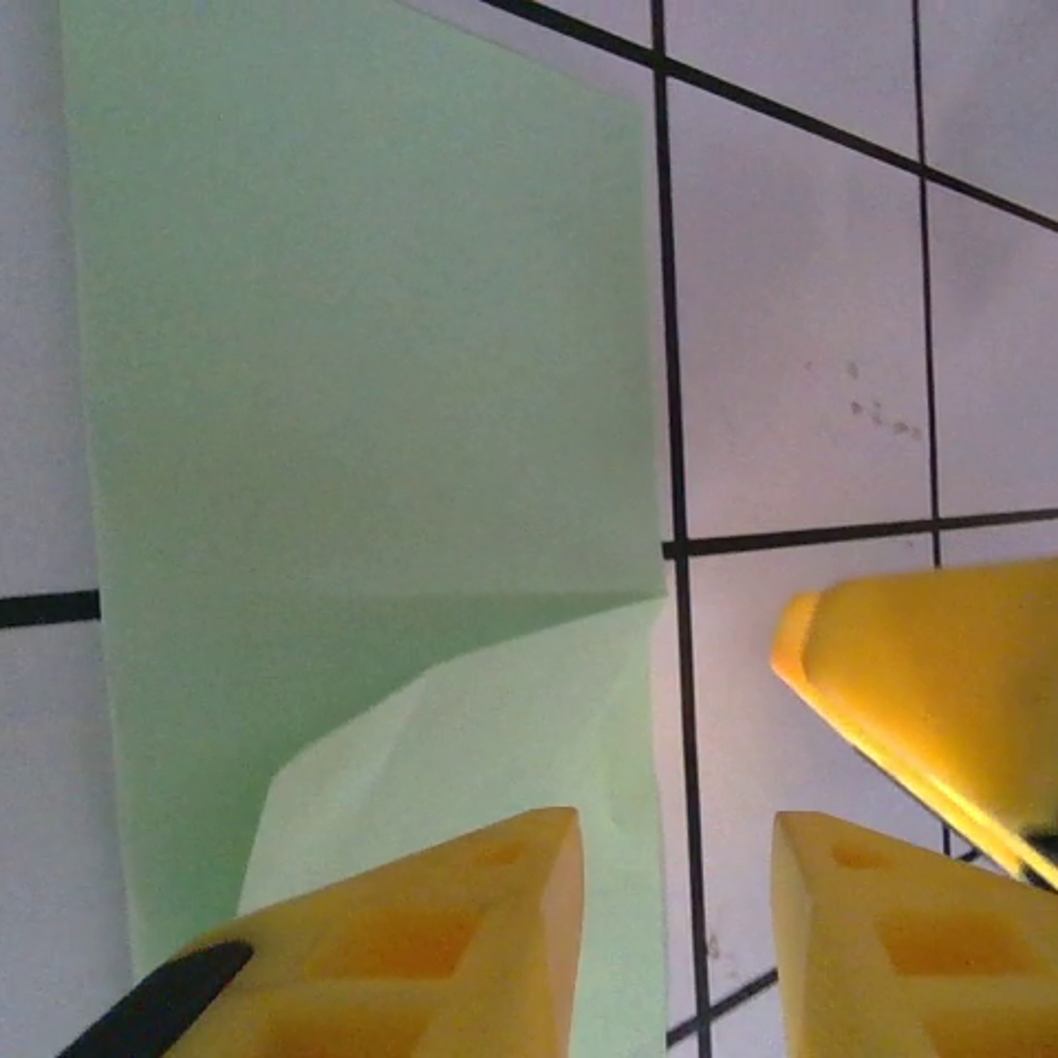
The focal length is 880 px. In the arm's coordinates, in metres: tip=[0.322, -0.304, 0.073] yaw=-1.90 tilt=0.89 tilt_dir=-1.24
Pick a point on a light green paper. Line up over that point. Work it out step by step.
Light green paper: at (360, 221)
Going straight down, the gripper lands at: (396, 758)
Error right in the picture: about -0.009 m
Error up in the picture: about 0.085 m
Picture right, in the arm's axes = (cos(yaw), sin(yaw)) = (cos(-1.90), sin(-1.90)) = (-0.323, -0.946)
Picture up, in the arm's axes = (-sin(yaw), cos(yaw)) = (0.946, -0.323)
Move = error right * picture right + error up * picture up = -0.009 * (-0.323, -0.946) + 0.085 * (0.946, -0.323) = (0.083, -0.019) m
Target = tip + move = (0.322, -0.304) + (0.083, -0.019) = (0.405, -0.323) m
Distance to move = sqrt(0.083^2 + (-0.019)^2) = 0.085 m
Lined up before the move (within 0.02 m)? 0.085 >= 0.02, so no
